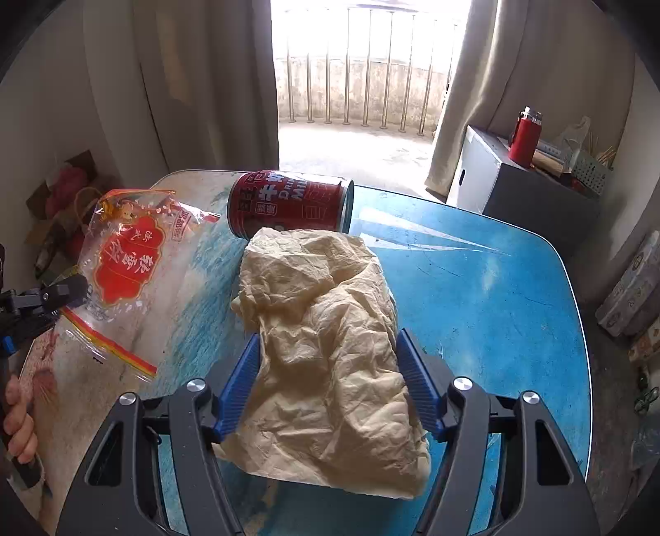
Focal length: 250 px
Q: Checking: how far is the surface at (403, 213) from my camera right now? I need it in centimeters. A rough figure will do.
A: ~25 cm.
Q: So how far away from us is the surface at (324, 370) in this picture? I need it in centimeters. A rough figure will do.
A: ~10 cm.
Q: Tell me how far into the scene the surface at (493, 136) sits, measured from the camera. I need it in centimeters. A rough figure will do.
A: ~67 cm.
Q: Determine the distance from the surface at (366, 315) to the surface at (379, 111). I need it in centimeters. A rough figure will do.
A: ~187 cm.
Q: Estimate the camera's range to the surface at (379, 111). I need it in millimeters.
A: ~1523 mm.
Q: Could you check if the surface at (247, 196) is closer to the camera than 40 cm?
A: Yes.
